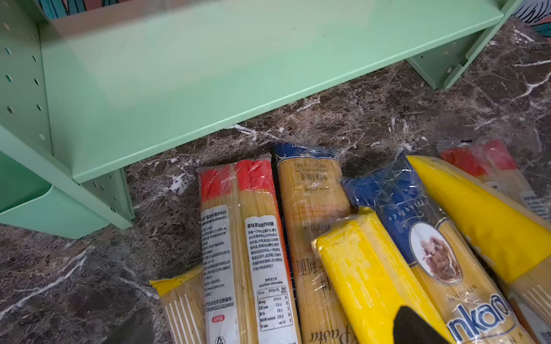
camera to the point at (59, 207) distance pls about 23.0 cm
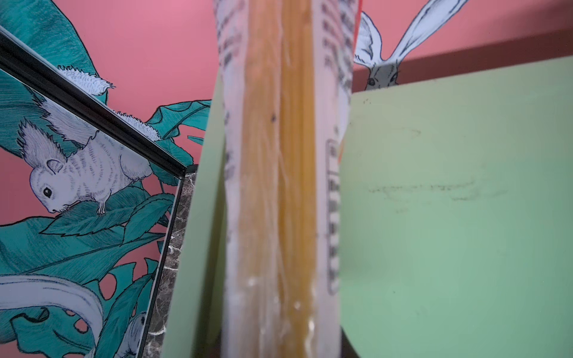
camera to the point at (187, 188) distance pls about 55.5 cm
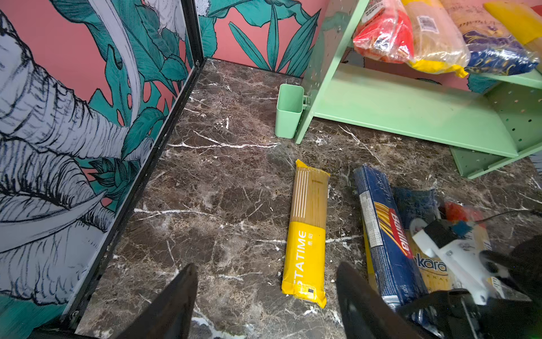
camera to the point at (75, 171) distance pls about 31.6 cm
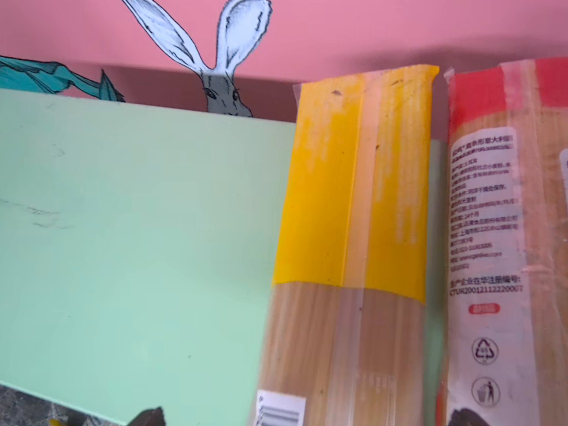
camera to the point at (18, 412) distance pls about 46.5 cm
